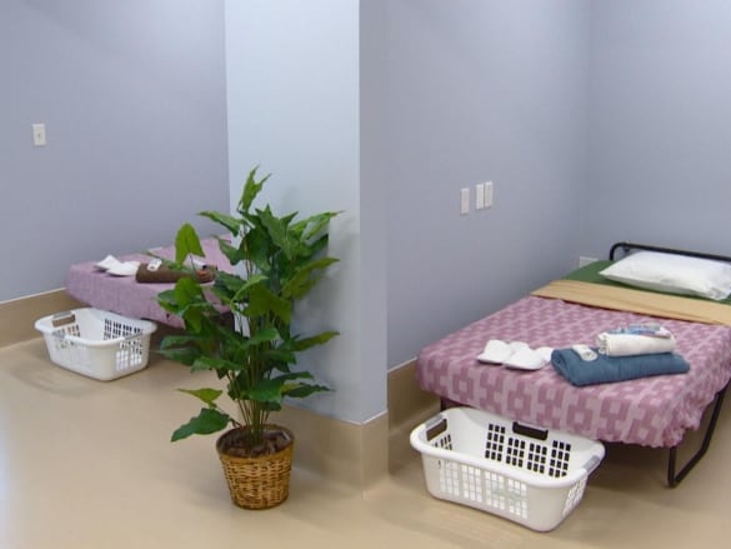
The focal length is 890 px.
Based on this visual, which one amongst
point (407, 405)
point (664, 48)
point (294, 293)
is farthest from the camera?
point (664, 48)

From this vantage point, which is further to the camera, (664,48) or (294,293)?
(664,48)

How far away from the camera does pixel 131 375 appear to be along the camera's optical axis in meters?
4.48

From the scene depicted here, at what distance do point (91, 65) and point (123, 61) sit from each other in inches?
7.9

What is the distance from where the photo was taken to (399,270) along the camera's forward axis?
3648 mm

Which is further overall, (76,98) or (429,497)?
(76,98)

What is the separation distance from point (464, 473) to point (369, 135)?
1.20 meters

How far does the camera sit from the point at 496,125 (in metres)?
4.19

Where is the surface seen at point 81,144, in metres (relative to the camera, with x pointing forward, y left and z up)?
(5.05, 1.59, 0.73)

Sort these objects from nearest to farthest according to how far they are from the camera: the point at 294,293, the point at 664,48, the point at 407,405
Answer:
1. the point at 294,293
2. the point at 407,405
3. the point at 664,48

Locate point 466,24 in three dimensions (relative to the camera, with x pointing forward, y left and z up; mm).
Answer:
(3829, -437, 1080)

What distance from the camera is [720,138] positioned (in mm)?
4623

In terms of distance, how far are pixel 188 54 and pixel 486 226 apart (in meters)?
2.37

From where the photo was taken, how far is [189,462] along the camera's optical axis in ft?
11.5

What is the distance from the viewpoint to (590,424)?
121 inches

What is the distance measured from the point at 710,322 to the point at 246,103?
219cm

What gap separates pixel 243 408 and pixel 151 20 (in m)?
2.94

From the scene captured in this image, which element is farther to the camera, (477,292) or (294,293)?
(477,292)

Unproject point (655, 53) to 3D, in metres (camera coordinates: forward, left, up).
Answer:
(4.74, -1.56, 1.19)

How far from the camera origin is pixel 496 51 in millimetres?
4098

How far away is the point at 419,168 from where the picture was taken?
3.68 m

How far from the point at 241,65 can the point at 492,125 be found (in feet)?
4.49

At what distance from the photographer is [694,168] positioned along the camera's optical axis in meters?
4.73
